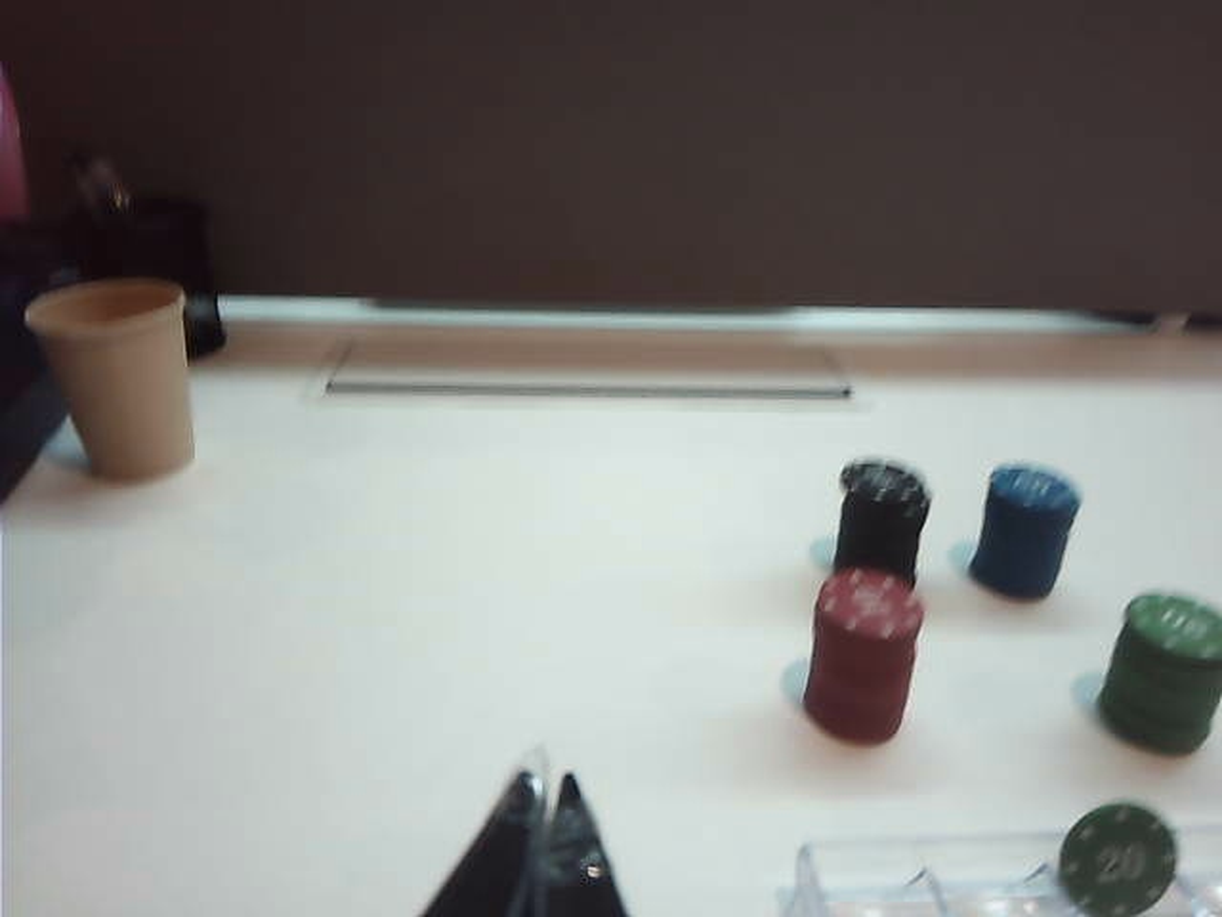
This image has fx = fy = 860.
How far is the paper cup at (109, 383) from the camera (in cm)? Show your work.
True size ≈ 11.3 cm
Opposite edges: (104, 282), (115, 482)
Size in the image = √((115 - 104)² + (482 - 282)²) = 200 px
Distance = focal length × true size / size in the image = 860 × 11.3 / 200 = 48.6 cm
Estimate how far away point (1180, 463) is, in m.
0.552
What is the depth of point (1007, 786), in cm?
32.3
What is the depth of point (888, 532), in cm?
40.2
